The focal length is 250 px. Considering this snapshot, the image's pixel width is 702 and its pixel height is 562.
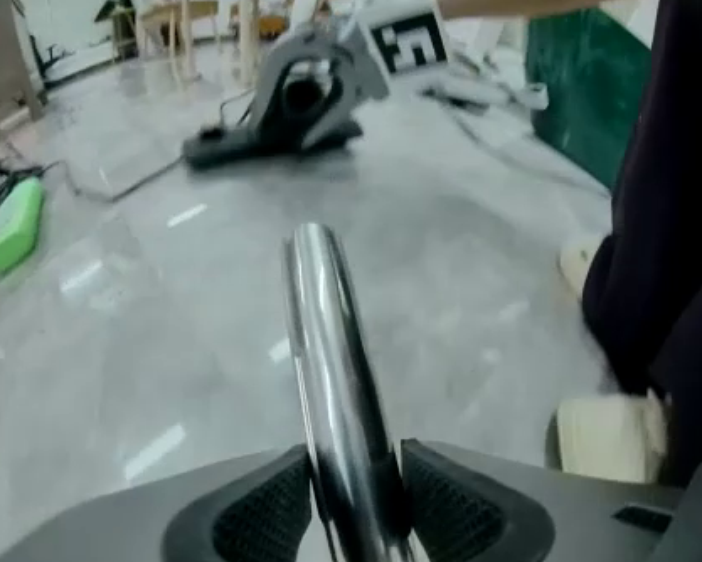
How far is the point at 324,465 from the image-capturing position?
87mm

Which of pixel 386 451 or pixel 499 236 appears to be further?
pixel 499 236

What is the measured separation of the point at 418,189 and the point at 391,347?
28.8 centimetres

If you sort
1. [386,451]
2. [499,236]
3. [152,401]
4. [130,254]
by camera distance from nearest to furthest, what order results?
1. [386,451]
2. [152,401]
3. [130,254]
4. [499,236]

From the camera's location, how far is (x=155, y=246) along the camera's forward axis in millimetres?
249

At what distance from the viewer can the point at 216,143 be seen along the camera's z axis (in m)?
0.40

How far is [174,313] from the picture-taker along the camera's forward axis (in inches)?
7.96

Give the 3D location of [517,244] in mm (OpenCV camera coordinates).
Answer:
(255, -62, 355)

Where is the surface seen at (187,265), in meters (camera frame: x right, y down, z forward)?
(-0.167, -0.020, 0.239)

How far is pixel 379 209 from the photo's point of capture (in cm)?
33.9

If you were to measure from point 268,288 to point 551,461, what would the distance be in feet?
1.01

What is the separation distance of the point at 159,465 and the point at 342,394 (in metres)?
0.16

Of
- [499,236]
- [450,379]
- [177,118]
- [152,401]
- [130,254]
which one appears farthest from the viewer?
[177,118]

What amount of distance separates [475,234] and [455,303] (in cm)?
14.5

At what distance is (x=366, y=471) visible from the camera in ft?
0.27

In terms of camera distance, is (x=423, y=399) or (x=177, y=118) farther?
(x=177, y=118)

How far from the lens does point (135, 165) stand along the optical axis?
0.36m

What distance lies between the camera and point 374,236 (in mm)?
302

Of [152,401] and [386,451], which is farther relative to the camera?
[152,401]

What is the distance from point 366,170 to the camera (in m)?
0.41

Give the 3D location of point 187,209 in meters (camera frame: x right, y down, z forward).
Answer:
(-0.206, -0.096, 0.294)

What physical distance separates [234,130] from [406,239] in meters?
0.39

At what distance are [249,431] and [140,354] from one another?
0.12 meters
